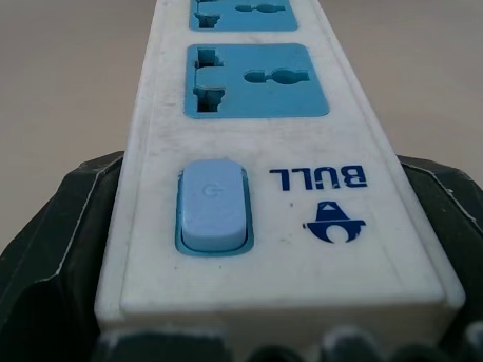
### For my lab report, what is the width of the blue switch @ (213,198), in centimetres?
1.1 centimetres.

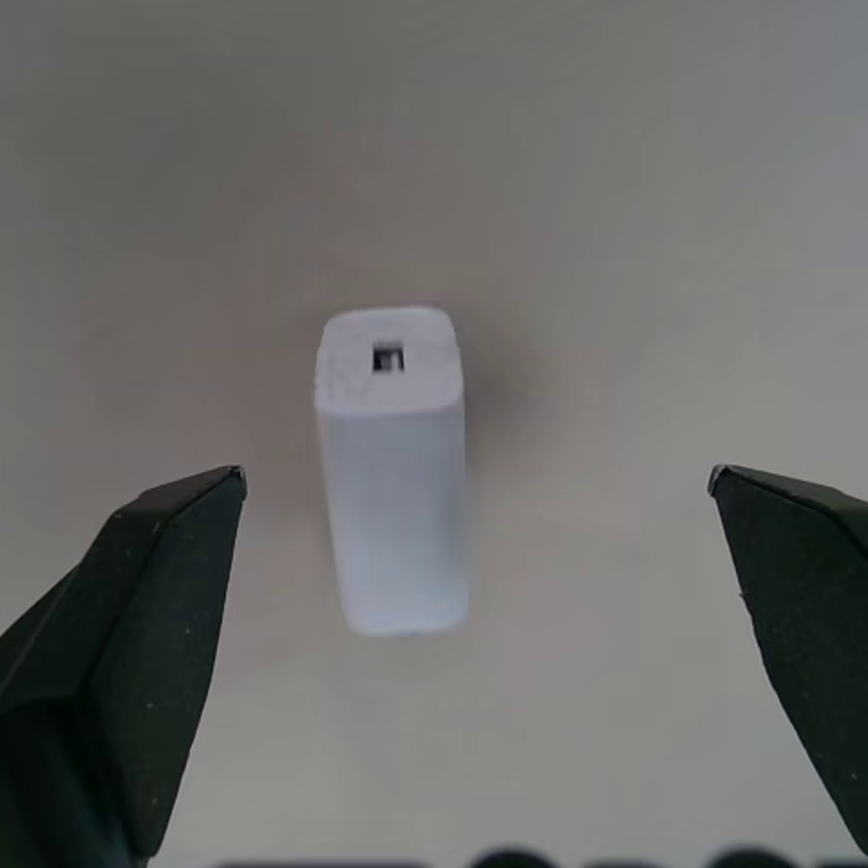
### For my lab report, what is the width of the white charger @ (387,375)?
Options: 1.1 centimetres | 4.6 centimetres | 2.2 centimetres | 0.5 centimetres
2.2 centimetres

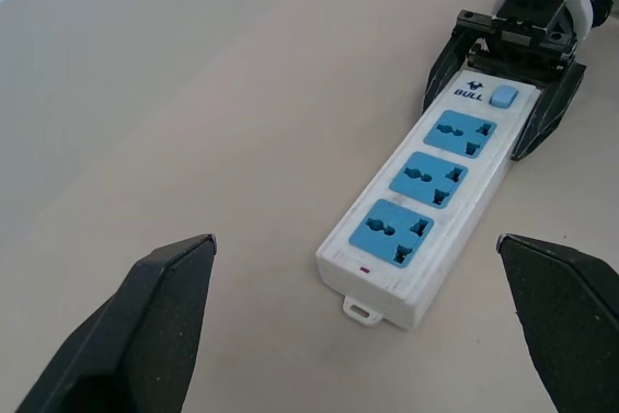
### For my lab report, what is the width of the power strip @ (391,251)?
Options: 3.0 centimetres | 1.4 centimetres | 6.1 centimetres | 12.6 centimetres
6.1 centimetres

